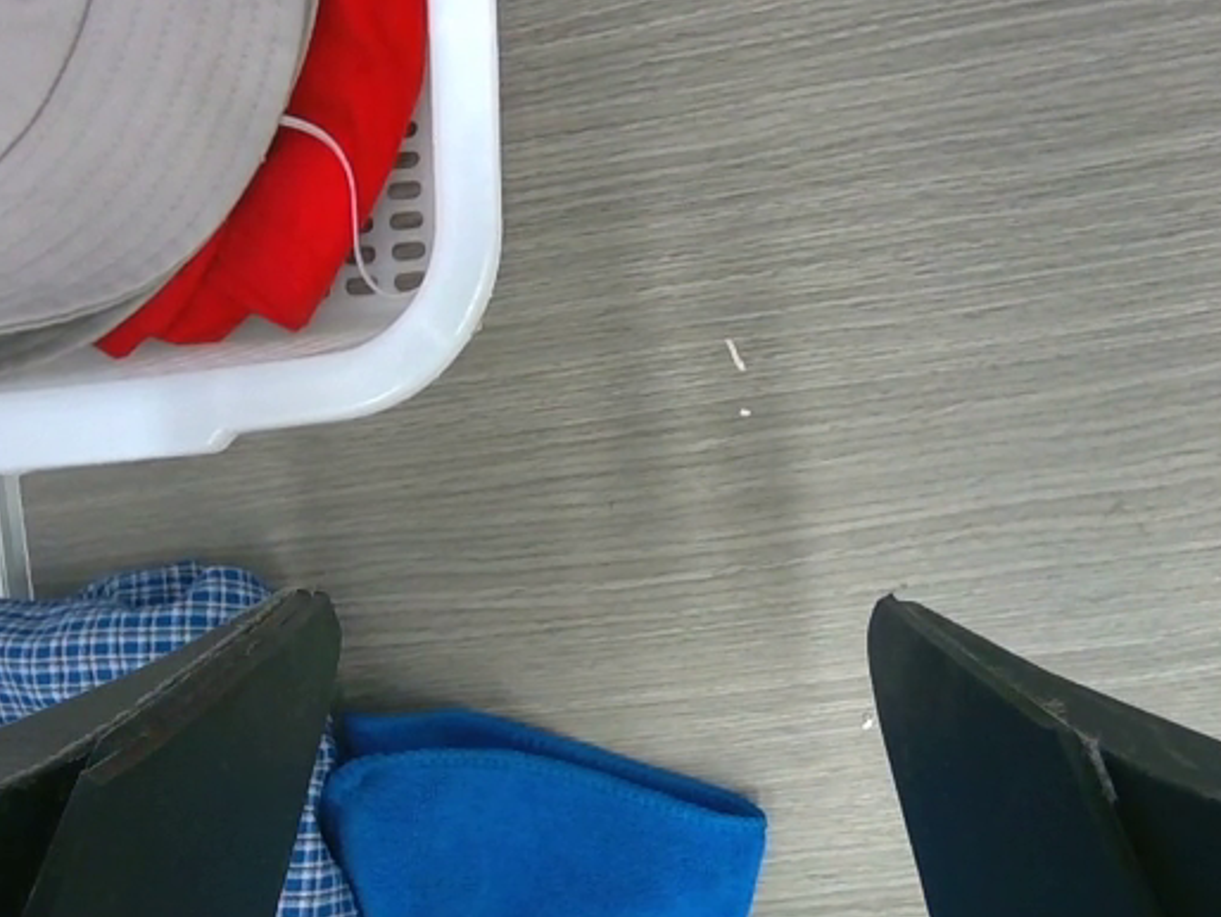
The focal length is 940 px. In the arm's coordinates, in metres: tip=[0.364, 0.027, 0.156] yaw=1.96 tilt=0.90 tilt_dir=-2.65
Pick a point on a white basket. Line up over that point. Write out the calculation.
White basket: pixel (174, 400)
Going straight down, the gripper lands at: (664, 567)
Error right in the image ≈ -0.096 m
Error up in the image ≈ 0.040 m
Image right, in the arm's axes = (cos(yaw), sin(yaw)) = (cos(1.96), sin(1.96)) = (-0.379, 0.925)
Image up, in the arm's axes = (-sin(yaw), cos(yaw)) = (-0.925, -0.379)
Move = error right × image right + error up × image up = -0.096 × (-0.379, 0.925) + 0.040 × (-0.925, -0.379) = (-0.001, -0.104) m
Target = tip + move = (0.364, 0.027) + (-0.001, -0.104) = (0.363, -0.077) m
Distance to move = √((-0.001)² + (-0.104)²) = 0.104 m
Already lined up (within 0.02 m)? 0.104 ≥ 0.02, so no
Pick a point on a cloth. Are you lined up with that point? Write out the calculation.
Cloth: pixel (554, 887)
Going straight down, the gripper lands at: (664, 567)
Error right in the image ≈ -0.033 m
Error up in the image ≈ -0.096 m
Image right, in the arm's axes = (cos(yaw), sin(yaw)) = (cos(1.96), sin(1.96)) = (-0.379, 0.925)
Image up, in the arm's axes = (-sin(yaw), cos(yaw)) = (-0.925, -0.379)
Move = error right × image right + error up × image up = -0.033 × (-0.379, 0.925) + (-0.096) × (-0.925, -0.379) = (0.101, 0.006) m
Target = tip + move = (0.364, 0.027) + (0.101, 0.006) = (0.465, 0.033) m
Distance to move = √(0.101² + 0.006²) = 0.101 m
Lined up (within 0.02 m)? 0.101 ≥ 0.02, so no
